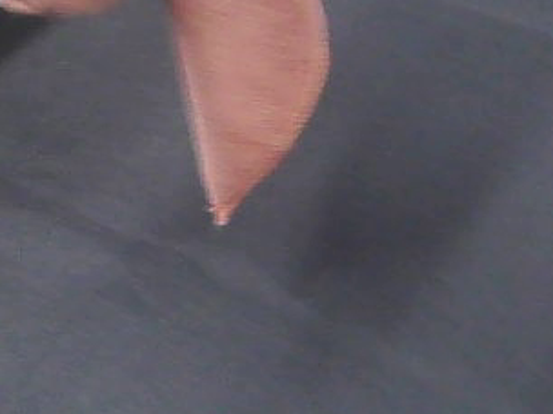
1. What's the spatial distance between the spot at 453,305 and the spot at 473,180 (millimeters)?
about 92 millimeters
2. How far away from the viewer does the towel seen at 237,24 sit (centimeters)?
about 33.3 centimeters
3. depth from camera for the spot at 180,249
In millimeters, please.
about 506 millimeters
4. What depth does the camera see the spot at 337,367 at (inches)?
about 17.9 inches
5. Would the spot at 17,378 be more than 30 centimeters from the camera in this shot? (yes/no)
yes
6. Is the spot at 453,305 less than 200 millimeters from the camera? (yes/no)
no
